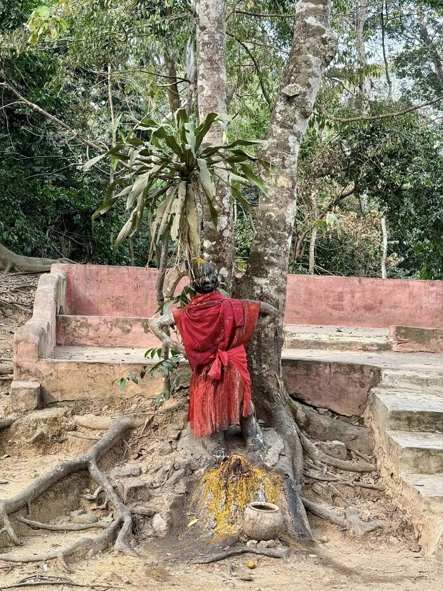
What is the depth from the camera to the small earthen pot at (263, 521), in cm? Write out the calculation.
Edge pixels: (242, 521), (283, 521)
True size across the line of sight ≈ 27.3 cm
Size in pixels = 283 − 242 = 41 px
Focal length ≈ 620 px
Distance from the camera = focal length × true size / size in pixels = 620 × 27.3 / 41 = 412.8 cm
